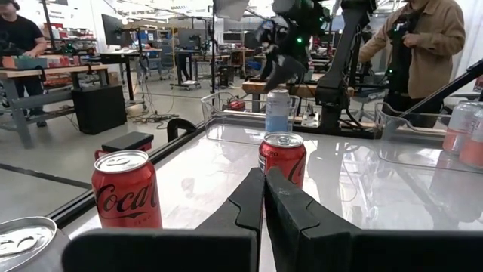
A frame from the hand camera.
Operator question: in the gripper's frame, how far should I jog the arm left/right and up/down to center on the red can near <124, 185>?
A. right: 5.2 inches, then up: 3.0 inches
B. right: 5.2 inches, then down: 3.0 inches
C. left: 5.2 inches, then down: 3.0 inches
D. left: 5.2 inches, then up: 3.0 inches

C

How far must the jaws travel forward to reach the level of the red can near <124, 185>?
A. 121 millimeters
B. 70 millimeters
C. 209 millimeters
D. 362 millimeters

A

